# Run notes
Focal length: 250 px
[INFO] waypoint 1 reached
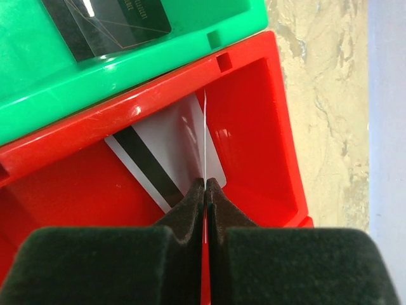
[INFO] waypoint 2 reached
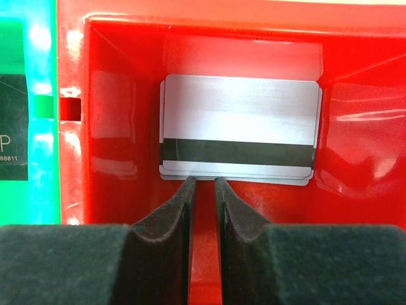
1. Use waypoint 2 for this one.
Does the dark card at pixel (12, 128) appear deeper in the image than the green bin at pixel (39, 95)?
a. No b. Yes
b
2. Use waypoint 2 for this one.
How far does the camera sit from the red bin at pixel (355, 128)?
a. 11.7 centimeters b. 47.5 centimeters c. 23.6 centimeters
a
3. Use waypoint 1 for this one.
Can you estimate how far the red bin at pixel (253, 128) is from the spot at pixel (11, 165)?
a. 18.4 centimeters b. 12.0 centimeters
b
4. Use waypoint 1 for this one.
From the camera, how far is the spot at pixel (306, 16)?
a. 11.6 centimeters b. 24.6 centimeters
b
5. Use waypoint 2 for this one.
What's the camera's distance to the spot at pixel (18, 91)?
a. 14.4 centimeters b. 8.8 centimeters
a
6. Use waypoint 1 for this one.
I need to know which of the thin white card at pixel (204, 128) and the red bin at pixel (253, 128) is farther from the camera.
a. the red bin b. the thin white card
b
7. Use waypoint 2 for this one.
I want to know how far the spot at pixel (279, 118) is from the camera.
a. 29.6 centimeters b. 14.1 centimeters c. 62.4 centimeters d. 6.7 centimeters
b
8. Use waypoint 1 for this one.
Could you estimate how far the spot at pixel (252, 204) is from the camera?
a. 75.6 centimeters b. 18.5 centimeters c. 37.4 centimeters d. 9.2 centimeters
b
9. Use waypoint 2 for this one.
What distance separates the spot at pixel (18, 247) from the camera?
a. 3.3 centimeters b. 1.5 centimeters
a
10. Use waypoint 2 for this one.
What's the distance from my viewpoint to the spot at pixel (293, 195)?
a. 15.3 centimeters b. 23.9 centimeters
a
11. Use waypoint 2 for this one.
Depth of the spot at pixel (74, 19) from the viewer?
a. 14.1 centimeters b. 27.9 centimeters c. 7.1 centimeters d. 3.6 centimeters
c
